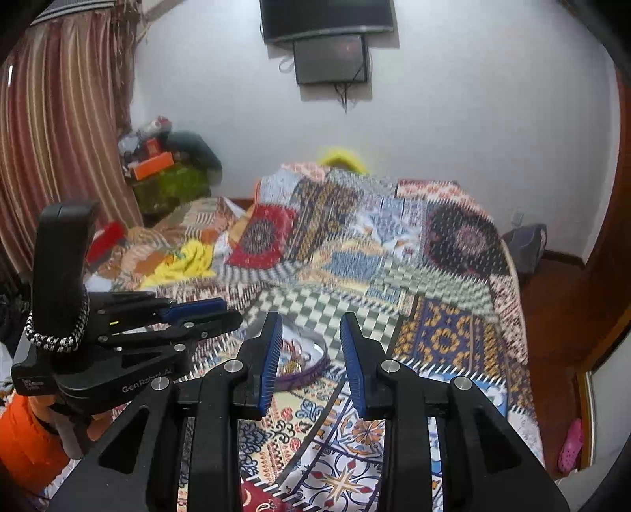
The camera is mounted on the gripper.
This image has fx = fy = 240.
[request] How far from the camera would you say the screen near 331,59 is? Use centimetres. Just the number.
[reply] 94.2
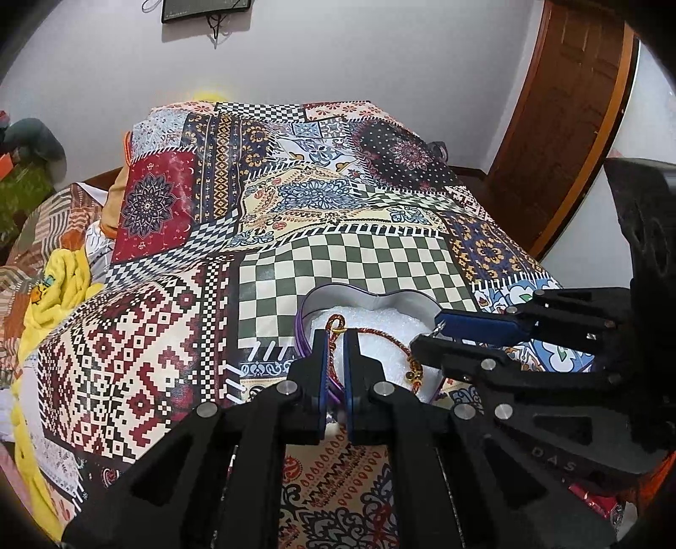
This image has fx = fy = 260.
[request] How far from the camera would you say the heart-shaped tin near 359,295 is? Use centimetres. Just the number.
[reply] 16.5
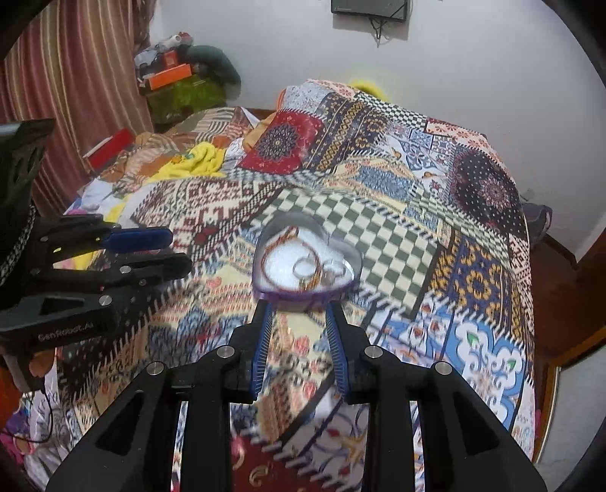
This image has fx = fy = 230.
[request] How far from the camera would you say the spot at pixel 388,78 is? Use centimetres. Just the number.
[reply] 95.2
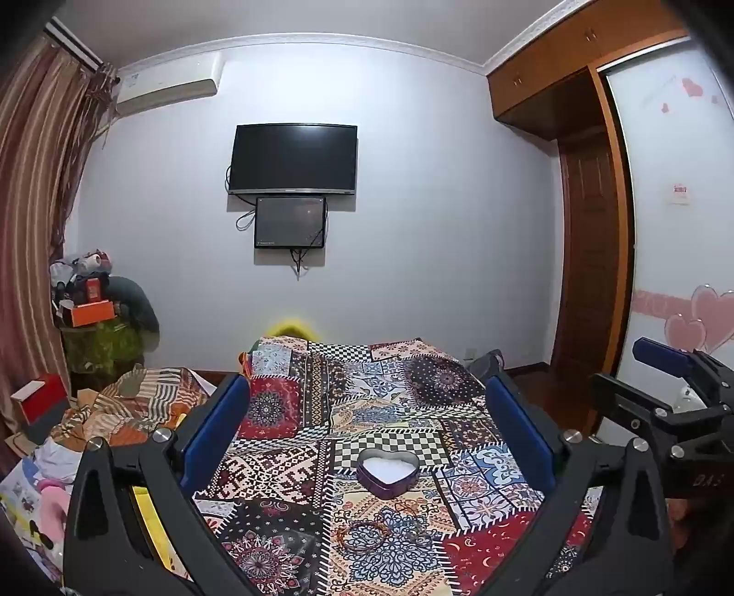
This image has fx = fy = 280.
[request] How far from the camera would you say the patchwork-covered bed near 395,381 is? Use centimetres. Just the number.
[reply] 91.1
